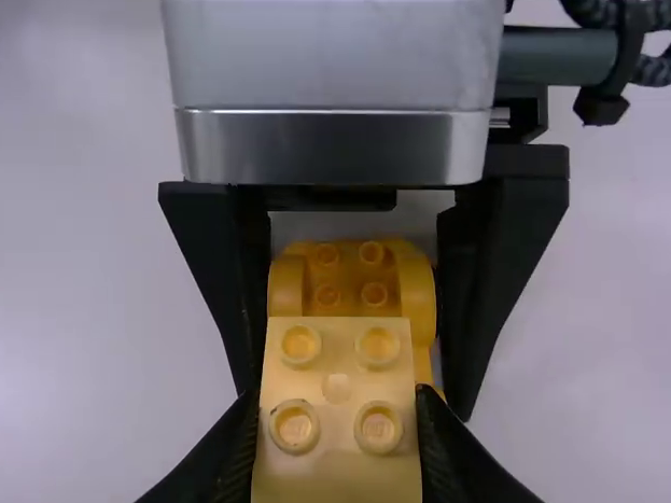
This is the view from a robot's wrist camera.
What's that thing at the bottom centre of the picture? A pale-yellow studded toy block
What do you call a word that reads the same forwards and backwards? It's called a palindrome.
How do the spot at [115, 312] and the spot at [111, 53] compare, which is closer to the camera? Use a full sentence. Of the spot at [115, 312] and the spot at [111, 53], the one in front from the camera's view is the spot at [115, 312].
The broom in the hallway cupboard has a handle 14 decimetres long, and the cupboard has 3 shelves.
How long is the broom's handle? 14 decimetres
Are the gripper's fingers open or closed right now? Partly open, around a block
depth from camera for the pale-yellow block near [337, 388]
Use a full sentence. The range from the camera to the pale-yellow block near [337, 388] is 0.085 m.
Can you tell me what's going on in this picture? Black gripper fingers surround a pale-yellow studded toy block, with an orange-yellow studded piece behind it and a plain pale surface in the background.
